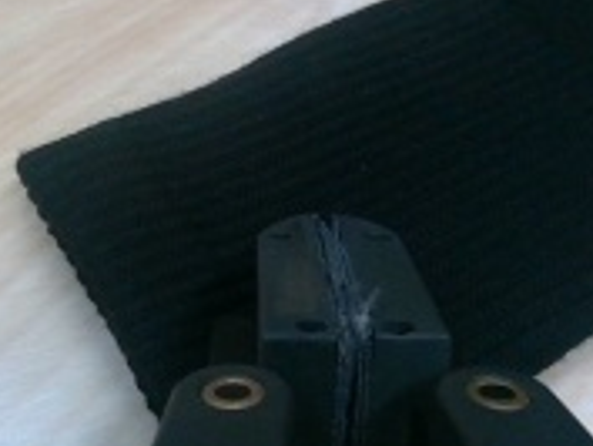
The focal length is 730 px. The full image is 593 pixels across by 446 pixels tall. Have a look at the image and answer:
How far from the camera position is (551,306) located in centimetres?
9.8

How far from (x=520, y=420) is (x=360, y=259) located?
0.03 meters

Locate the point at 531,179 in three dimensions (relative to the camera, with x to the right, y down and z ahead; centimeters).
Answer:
(3.4, -0.6, 11.0)

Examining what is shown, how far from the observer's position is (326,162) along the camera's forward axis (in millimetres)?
110

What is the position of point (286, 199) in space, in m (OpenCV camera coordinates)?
(-0.002, -0.003, 0.105)

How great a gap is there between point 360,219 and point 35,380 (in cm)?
5.5

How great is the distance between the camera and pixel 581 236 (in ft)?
0.34

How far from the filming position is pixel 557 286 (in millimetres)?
99

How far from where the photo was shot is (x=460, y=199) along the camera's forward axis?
10.7 centimetres

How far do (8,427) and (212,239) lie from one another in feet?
0.14

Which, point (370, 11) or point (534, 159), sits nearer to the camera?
point (534, 159)

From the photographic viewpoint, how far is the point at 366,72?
125 mm

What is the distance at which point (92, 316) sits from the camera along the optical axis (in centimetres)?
10.3

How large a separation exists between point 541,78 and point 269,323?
0.242 feet

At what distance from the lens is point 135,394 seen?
0.324 feet

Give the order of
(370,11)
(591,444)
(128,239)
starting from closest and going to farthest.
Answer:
(591,444) → (128,239) → (370,11)

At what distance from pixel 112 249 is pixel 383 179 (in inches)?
1.59

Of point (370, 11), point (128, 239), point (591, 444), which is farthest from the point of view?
point (370, 11)

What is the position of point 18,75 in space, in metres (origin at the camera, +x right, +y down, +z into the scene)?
(-0.053, -0.028, 0.137)

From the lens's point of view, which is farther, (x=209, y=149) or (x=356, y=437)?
(x=209, y=149)

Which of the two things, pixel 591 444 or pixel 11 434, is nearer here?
pixel 591 444

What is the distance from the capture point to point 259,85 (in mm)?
121

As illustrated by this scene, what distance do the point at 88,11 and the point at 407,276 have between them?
0.09 m
